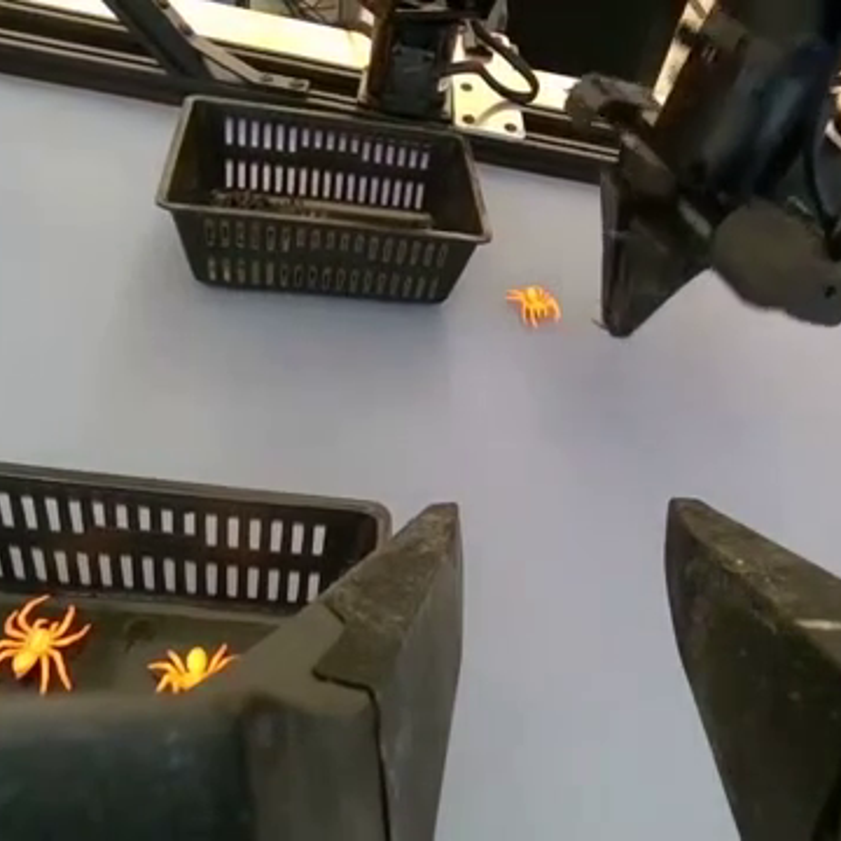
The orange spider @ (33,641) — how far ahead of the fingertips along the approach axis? 4 inches
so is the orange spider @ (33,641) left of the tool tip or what yes
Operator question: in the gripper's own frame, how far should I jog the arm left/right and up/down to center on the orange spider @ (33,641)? left 6 inches, down 4 inches
